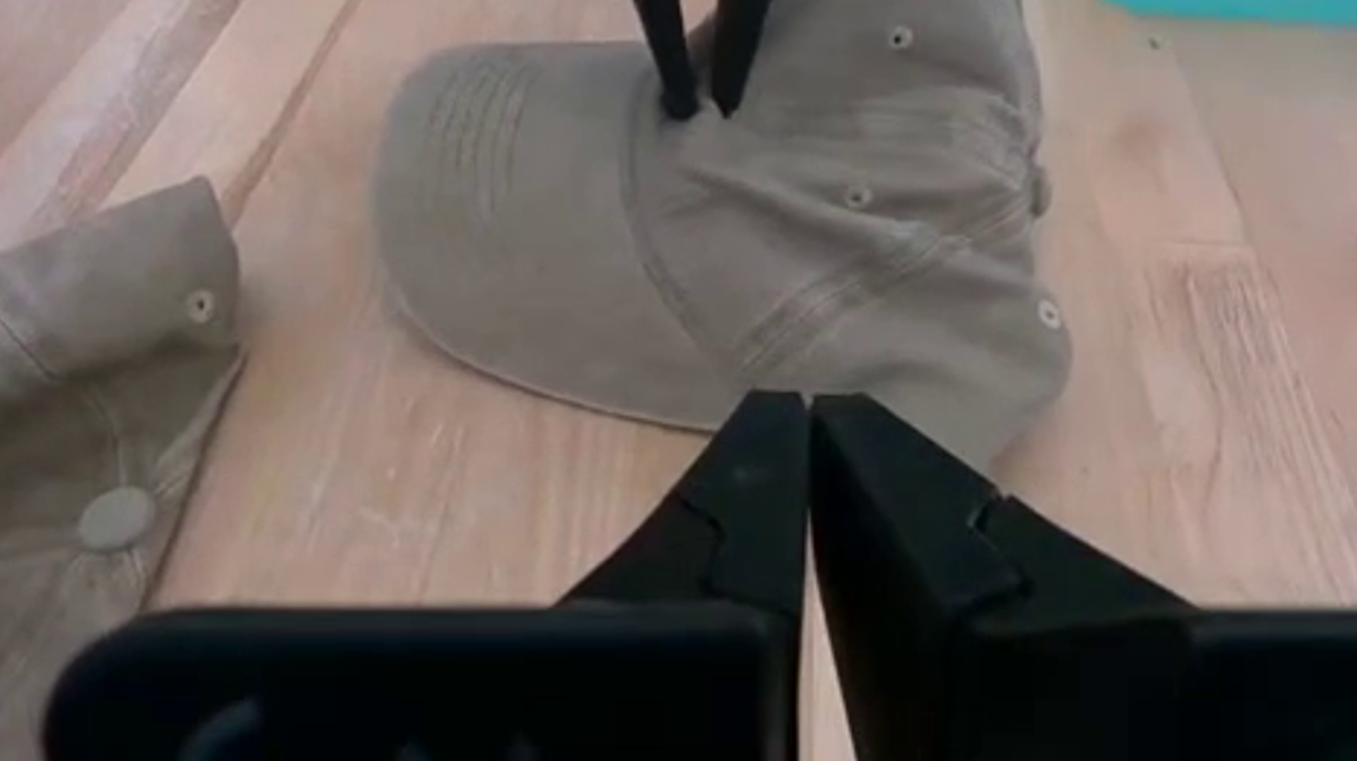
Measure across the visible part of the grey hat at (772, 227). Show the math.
Physical size ≈ 18.7 cm
Endpoints: (395, 298), (1044, 177)
Size in pixels = √((1044 - 395)² + (298 - 177)²) = 660 px
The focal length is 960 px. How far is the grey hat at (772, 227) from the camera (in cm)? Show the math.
Distance from the camera = focal length · physical size / size in pixels = 960 · 18.7 / 660 = 27.2 cm
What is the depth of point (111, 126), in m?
0.338
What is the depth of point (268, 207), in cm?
31.2
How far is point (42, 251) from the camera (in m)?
0.230
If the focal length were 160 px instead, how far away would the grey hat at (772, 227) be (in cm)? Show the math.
Distance from the camera = focal length · physical size / size in pixels = 160 · 18.7 / 660 = 4.5 cm
